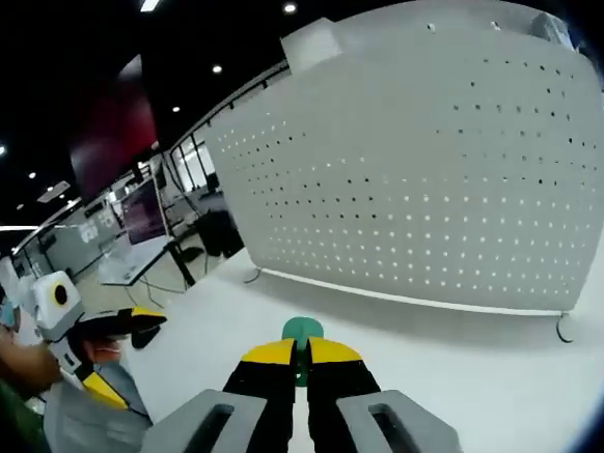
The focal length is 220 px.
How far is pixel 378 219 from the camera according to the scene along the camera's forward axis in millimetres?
289

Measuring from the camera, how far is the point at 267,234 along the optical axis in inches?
18.12

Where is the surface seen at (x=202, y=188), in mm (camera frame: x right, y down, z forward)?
(-2481, -985, 5065)

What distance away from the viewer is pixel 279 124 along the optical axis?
1.009 ft

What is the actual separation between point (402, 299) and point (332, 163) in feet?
0.803

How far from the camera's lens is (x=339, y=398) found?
0.170ft

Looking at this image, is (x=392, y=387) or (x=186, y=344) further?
(x=186, y=344)

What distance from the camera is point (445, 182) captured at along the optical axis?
0.209 metres

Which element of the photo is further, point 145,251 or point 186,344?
point 145,251

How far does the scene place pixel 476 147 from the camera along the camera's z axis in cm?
16.7

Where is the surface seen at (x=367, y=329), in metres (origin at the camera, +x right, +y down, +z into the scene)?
(0.101, 0.156, 0.297)

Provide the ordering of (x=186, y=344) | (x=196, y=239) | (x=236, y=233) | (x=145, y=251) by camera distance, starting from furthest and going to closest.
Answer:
1. (x=196, y=239)
2. (x=236, y=233)
3. (x=145, y=251)
4. (x=186, y=344)

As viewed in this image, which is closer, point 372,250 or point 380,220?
point 380,220

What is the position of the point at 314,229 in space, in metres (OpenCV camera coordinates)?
(0.022, 0.005, 0.371)

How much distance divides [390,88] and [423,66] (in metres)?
0.050

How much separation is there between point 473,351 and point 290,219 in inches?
14.56

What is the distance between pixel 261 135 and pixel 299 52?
2.710 meters

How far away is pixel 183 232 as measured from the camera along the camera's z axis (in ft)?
13.208

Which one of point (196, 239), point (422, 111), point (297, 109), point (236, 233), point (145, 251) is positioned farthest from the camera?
point (196, 239)

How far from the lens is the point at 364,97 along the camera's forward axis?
218 millimetres

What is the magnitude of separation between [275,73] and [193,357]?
4109mm

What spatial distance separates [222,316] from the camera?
1.368 ft

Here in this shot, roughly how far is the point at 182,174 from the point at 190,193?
870 millimetres
